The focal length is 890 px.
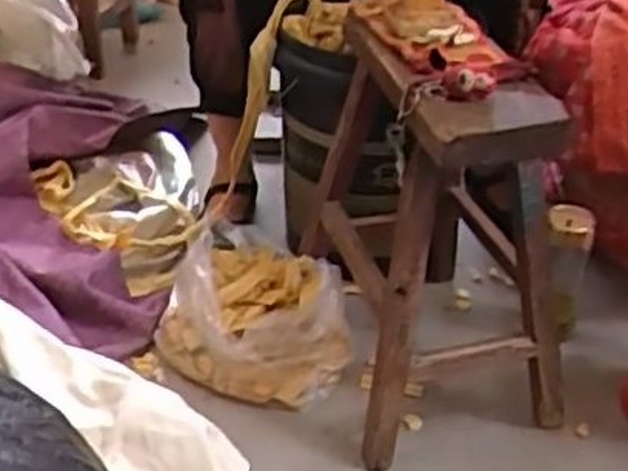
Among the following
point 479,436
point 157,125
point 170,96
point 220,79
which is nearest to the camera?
point 479,436

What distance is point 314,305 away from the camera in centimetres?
117.5

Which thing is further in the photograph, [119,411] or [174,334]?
[174,334]

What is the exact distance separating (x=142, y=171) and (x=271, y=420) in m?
0.610

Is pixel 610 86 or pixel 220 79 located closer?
pixel 610 86

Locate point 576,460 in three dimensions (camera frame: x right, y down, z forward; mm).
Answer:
(318, 274, 1066)

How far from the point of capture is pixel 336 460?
1.069m

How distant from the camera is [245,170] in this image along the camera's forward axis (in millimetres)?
1735

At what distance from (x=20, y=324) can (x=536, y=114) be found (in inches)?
28.25

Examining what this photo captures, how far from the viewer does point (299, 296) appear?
1.190 m

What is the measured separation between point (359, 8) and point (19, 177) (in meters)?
0.673

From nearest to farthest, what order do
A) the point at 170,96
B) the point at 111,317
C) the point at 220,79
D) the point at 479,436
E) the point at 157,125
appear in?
the point at 479,436 → the point at 111,317 → the point at 220,79 → the point at 157,125 → the point at 170,96

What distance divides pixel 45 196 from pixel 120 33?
910 millimetres

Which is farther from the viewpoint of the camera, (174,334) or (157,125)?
(157,125)

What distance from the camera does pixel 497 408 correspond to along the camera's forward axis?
1.143 meters

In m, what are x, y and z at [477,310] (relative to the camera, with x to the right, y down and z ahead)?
(0.250, 0.114, 1.348)

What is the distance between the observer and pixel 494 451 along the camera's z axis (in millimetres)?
1083

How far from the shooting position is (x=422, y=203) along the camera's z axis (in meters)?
0.961

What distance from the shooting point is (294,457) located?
1080 mm

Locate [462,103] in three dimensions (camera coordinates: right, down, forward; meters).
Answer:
(0.152, -0.135, 0.907)

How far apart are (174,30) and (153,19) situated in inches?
7.93

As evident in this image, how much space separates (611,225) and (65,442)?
89.1 centimetres

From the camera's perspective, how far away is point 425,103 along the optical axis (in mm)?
915
